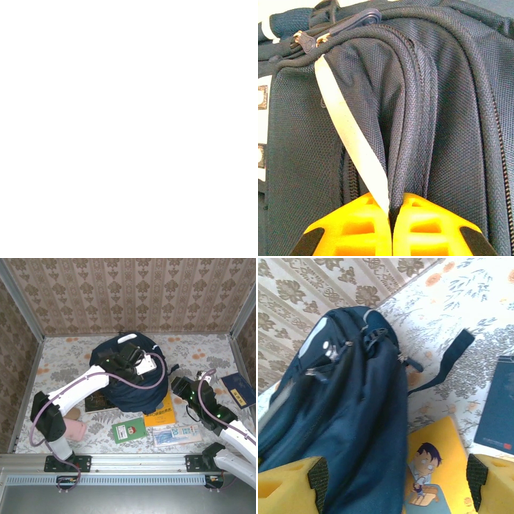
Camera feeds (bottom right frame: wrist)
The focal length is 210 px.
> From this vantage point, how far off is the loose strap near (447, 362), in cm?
34.4 cm
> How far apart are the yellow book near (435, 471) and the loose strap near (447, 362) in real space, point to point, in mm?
173 mm
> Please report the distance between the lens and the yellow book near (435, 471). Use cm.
26.7 cm
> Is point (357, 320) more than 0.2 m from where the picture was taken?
yes
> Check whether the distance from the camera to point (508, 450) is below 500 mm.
yes
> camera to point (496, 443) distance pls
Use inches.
9.5 in
